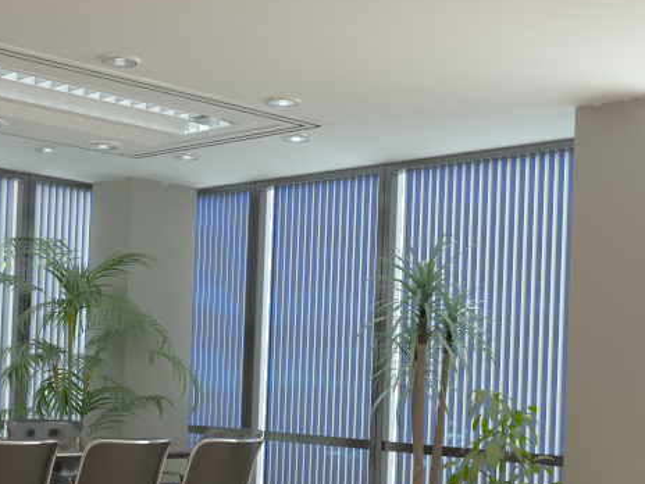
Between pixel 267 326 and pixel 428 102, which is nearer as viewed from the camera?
pixel 428 102

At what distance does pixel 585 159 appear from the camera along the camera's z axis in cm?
802

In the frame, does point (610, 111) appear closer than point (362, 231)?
Yes

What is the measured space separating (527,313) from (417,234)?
124 centimetres

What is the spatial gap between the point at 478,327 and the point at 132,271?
3.28 metres

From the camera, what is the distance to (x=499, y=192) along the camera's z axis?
9.57 metres

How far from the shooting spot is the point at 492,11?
6.13 metres

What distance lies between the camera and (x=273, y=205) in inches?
443

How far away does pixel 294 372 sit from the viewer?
10803 mm

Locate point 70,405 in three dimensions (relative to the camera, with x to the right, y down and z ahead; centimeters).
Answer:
(-214, 138, 1022)

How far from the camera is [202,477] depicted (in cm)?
773

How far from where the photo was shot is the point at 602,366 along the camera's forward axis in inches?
306

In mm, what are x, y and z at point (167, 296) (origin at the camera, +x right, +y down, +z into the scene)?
(-1443, 509, 11367)

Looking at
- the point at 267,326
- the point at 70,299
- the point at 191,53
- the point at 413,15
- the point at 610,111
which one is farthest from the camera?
the point at 267,326

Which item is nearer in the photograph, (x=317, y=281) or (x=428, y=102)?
(x=428, y=102)

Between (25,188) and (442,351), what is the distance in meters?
4.07

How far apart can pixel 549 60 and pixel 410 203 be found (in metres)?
3.33

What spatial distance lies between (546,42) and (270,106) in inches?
85.5

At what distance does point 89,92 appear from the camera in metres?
7.96

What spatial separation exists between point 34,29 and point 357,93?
2208 mm

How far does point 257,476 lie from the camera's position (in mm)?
11001

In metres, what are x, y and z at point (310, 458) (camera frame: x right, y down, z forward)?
(-0.10, 1.87, 10.58)

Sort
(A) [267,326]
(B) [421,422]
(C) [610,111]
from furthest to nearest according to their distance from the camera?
(A) [267,326] → (B) [421,422] → (C) [610,111]
